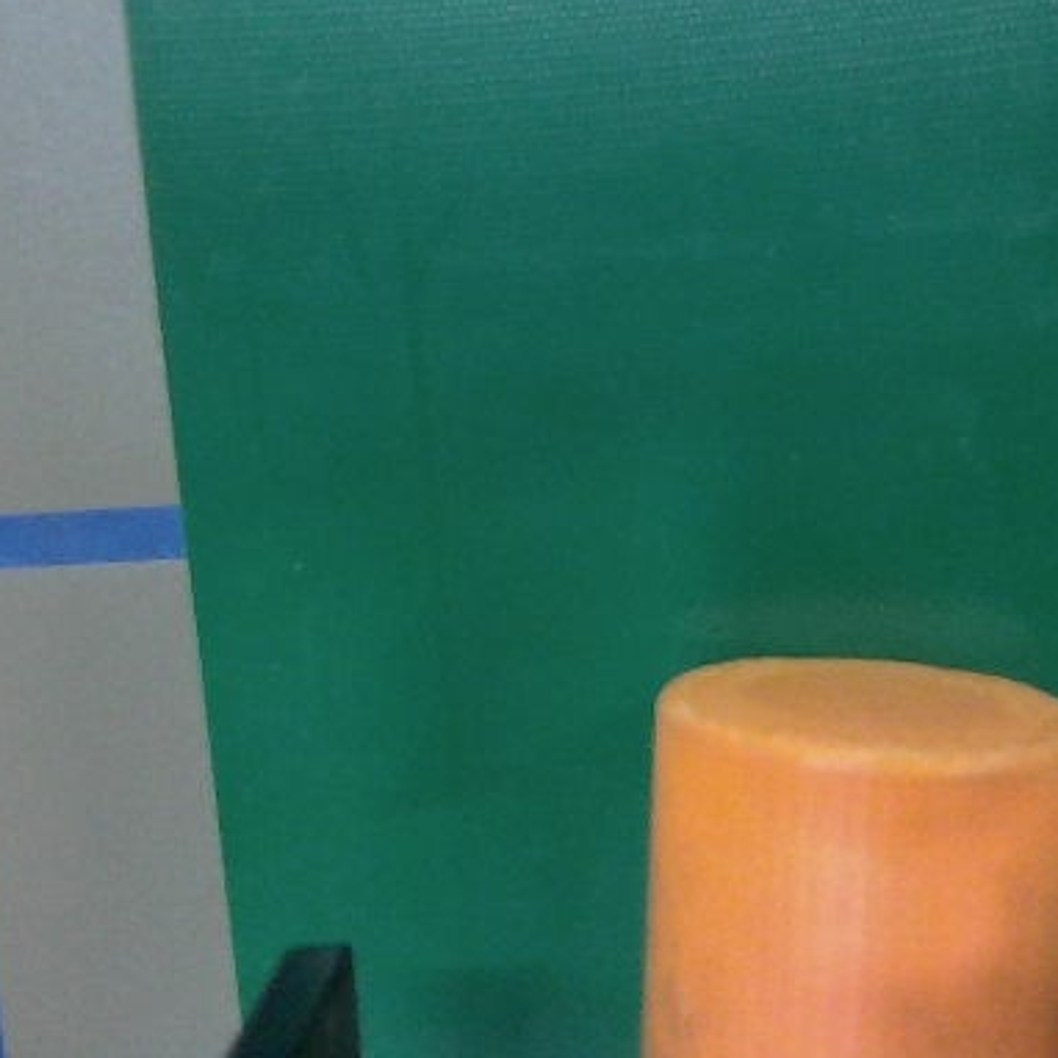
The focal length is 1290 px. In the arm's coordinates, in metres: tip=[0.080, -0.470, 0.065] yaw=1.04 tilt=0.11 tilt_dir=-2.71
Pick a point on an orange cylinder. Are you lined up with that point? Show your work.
Orange cylinder: pixel (871, 823)
Spot straight below the gripper: (740, 968)
Offset right in the image ~ 0.014 m
Offset up in the image ~ 0.028 m
Image right, in the arm's axes = (cos(yaw), sin(yaw)) = (cos(1.04), sin(1.04)) = (0.506, 0.862)
Image up, in the arm's axes = (-sin(yaw), cos(yaw)) = (-0.862, 0.506)
Move = offset right * image right + offset up * image up = 0.014 * (0.506, 0.862) + 0.028 * (-0.862, 0.506) = (-0.017, 0.026) m
New position = tip + move = (0.080, -0.470) + (-0.017, 0.026) = (0.063, -0.444) m
Distance to move = sqrt((-0.017)**2 + 0.026**2) = 0.031 m
Lined up (within 0.02 m)? 0.031 >= 0.02, so no
